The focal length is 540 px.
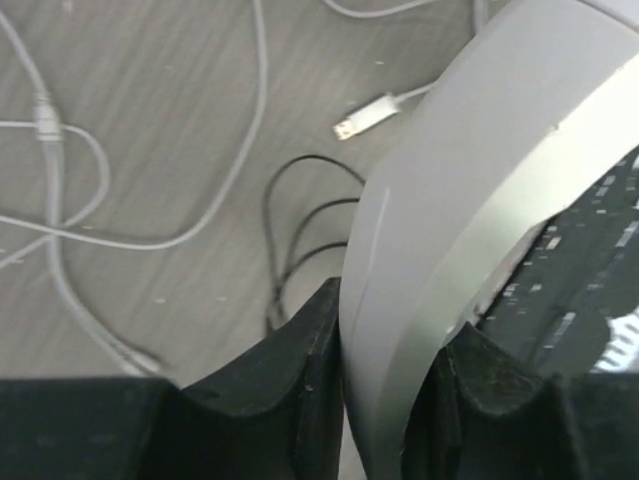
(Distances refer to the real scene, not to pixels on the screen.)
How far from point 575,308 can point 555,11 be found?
0.392 metres

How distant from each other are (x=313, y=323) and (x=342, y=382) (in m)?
0.022

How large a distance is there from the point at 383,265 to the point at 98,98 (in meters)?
0.352

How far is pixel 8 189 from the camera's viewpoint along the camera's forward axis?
0.407 meters

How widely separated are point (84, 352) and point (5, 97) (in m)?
0.189

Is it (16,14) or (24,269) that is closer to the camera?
(16,14)

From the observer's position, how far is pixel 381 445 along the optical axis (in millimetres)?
101

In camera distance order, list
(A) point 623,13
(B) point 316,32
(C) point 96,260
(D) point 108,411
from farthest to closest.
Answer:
(C) point 96,260 > (B) point 316,32 > (A) point 623,13 > (D) point 108,411

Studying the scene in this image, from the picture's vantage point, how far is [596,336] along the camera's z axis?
423mm

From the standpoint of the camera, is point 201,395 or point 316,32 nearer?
point 201,395

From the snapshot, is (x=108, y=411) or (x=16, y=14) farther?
(x=16, y=14)

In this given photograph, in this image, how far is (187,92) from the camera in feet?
1.280

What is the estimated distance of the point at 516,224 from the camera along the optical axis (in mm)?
75

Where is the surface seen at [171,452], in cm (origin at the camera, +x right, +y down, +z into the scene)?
(-1.1, 1.6, 4.3)

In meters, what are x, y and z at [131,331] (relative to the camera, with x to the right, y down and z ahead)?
(-0.139, 0.068, 0.429)

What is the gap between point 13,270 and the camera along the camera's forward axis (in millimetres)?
419

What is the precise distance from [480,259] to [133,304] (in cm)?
38.3

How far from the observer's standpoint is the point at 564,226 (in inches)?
16.01

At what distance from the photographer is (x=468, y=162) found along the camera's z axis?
0.082 meters

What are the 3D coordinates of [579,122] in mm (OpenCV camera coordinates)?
(35, -16, 68)

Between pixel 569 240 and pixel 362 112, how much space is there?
7.55 inches

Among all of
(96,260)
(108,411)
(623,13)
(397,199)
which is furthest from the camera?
(96,260)

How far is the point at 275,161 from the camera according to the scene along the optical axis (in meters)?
0.400
